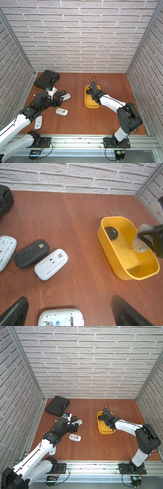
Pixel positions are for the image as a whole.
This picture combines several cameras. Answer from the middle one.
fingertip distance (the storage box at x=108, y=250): 0.281 m
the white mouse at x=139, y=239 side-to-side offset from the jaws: 0.251 m to the right
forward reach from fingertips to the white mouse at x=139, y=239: 0.246 m
